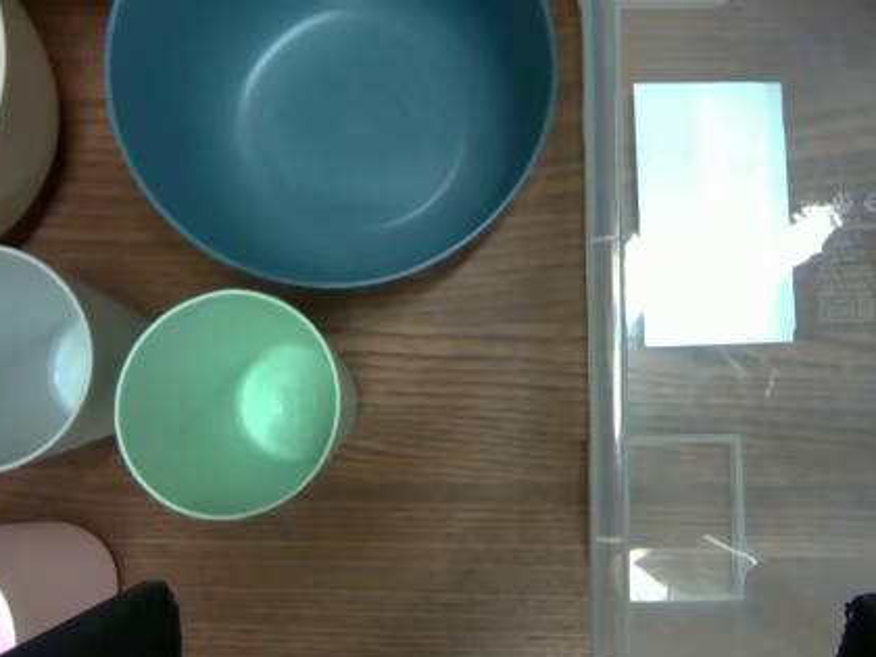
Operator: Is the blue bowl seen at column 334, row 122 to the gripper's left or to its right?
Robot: To reach the blue bowl seen at column 334, row 122, the hand has to go left.
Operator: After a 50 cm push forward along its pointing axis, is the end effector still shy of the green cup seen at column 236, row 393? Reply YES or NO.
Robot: NO.
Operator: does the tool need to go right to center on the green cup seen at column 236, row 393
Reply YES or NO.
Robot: NO.
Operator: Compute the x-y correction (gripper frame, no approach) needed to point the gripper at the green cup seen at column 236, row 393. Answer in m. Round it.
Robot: The in-plane displacement from the gripper axis to the green cup seen at column 236, row 393 amounts to 0.13 m to the left and 0.07 m down.
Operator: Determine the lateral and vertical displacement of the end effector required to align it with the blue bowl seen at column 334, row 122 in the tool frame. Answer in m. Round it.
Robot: To center the blue bowl seen at column 334, row 122 on the tool axis, the gripper moves 0.08 m to the left and 0.04 m up.
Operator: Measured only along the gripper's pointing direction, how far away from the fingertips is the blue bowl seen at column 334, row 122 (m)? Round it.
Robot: Depth-wise, along the approach, the blue bowl seen at column 334, row 122 lies in front of the fingers by 0.26 m.
